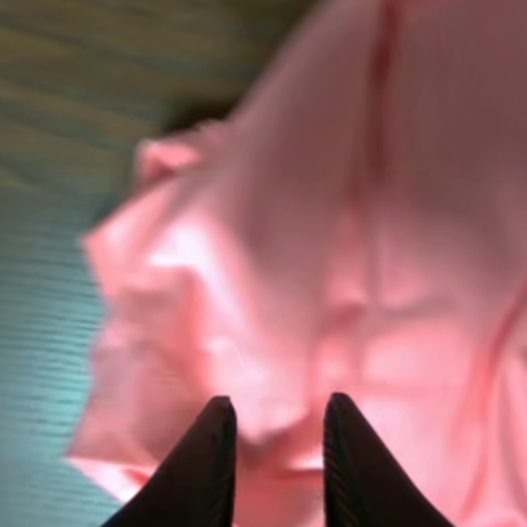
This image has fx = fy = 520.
How much lateral travel brings the tool tip in line with the pink fabric at pixel <424, 134>? Use cm. Use signs: + is right. -> 4.2
6 cm forward along the gripper axis — would that still leave it short of the pink fabric at pixel <424, 134>? -> Yes.
